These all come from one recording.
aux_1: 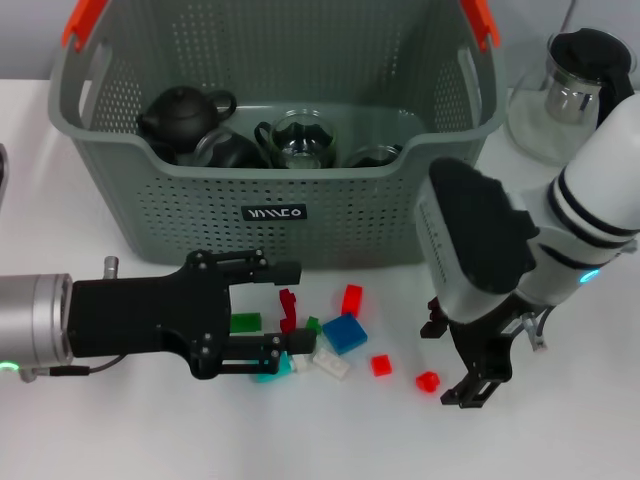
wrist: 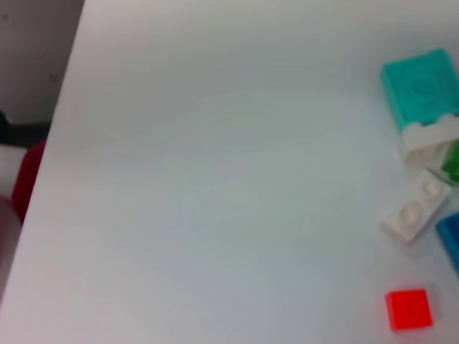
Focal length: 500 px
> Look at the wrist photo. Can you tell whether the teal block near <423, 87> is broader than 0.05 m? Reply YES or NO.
NO
